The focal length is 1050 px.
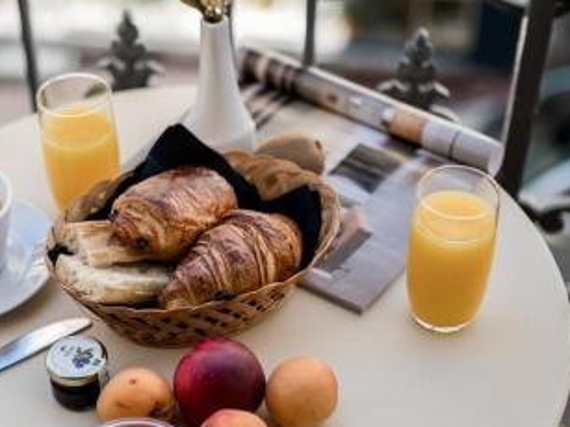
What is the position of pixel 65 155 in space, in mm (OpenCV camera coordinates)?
(-282, -75, 1349)

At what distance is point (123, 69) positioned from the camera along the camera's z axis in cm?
182

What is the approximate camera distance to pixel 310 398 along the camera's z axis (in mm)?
1085

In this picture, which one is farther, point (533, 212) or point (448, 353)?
point (533, 212)

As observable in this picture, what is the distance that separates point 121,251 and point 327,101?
20.0 inches

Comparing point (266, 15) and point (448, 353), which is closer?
point (448, 353)

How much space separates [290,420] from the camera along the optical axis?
3.59ft

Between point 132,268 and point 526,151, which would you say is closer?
point 132,268

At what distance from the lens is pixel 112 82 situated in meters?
1.85

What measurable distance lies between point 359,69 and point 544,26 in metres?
7.07

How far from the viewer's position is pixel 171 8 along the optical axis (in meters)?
8.43

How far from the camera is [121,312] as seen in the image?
44.0 inches

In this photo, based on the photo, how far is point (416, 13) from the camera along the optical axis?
887 cm

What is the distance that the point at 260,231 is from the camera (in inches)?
46.6

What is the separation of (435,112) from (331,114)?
268mm

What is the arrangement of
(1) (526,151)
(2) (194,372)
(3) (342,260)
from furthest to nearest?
1. (1) (526,151)
2. (3) (342,260)
3. (2) (194,372)

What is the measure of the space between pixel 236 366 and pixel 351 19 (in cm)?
797

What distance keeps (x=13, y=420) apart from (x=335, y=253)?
455 mm

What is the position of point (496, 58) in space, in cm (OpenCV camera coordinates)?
(162, -118, 830)

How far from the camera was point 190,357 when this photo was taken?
1101mm

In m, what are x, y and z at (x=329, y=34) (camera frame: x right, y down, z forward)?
(0.36, -1.46, 8.77)

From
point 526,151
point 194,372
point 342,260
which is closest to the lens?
point 194,372

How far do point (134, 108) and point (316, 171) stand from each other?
1.15ft
